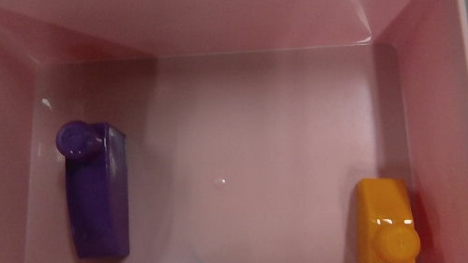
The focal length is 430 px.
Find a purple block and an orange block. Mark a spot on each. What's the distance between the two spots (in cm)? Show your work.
Purple block: at (93, 147), depth ≈ 29.7 cm
Orange block: at (388, 239), depth ≈ 27.3 cm
Difference across the image ≈ 20.4 cm
Depth difference = 29.7 - 27.3 = 2.4 cm
Straight-line distance = √(difference across the image² + depth difference²) = √(20.4² + 2.4²) = 20.5 cm
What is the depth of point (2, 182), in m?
0.310
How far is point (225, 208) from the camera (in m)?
0.334
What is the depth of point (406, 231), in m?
0.274
